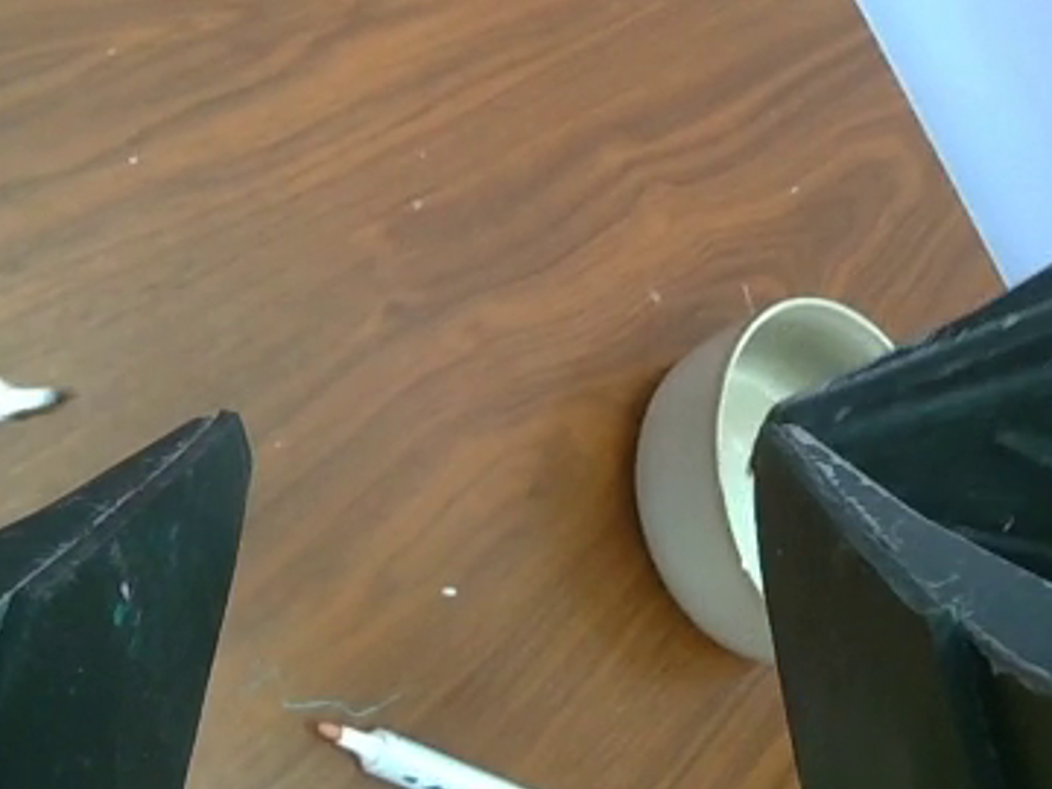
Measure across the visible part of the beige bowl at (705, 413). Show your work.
Actual size ≈ 12.8 cm
Edge pixels: (682, 607), (800, 298)
Apparent size = √((800 - 682)² + (607 - 298)²) = 331 px
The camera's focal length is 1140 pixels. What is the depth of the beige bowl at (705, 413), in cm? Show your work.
Depth = focal length · actual size / apparent size = 1140 · 12.8 / 331 = 44.1 cm
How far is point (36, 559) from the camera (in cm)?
9.5
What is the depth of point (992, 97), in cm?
71.7
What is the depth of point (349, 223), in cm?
40.5
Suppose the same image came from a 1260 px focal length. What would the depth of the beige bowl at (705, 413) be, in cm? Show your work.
Depth = focal length · actual size / apparent size = 1260 · 12.8 / 331 = 48.7 cm
